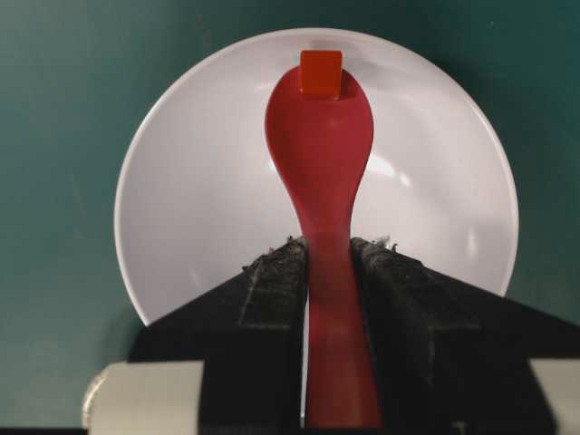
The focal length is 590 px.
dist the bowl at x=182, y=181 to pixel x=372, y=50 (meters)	0.100
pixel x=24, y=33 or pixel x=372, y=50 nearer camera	pixel x=372, y=50
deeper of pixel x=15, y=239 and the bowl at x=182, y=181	pixel x=15, y=239
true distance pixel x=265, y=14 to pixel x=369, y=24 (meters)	0.049
